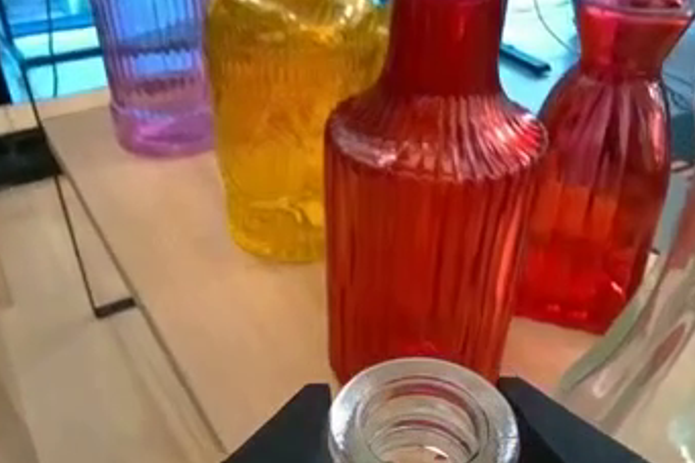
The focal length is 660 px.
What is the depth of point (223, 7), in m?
0.23
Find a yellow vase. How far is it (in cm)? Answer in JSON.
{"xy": [292, 19], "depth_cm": 22.0}
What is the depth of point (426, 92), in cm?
16.2
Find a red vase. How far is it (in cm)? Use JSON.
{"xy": [433, 145], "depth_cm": 16.1}
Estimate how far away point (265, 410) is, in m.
0.21
